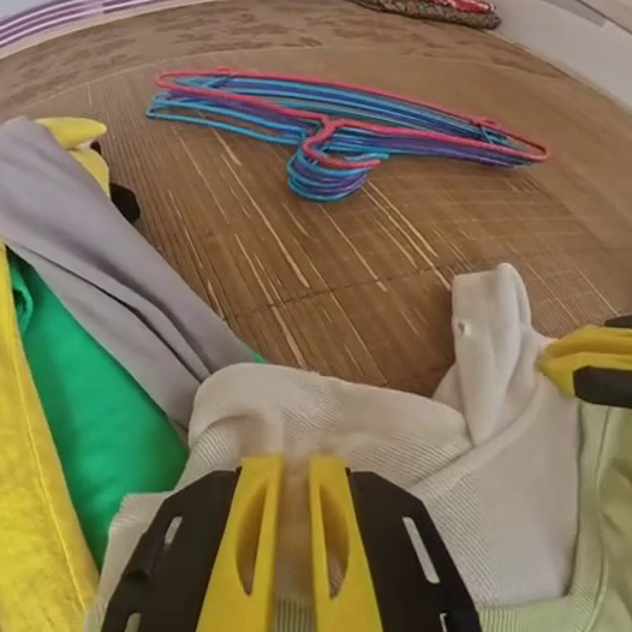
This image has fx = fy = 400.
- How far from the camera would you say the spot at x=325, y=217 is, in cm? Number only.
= 33.5
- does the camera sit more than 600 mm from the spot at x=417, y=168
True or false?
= false
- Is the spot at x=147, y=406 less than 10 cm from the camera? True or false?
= false
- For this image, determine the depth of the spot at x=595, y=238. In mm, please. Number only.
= 399
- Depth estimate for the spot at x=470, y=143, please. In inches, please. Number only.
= 15.4
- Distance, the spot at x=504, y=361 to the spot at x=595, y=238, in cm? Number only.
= 31.8
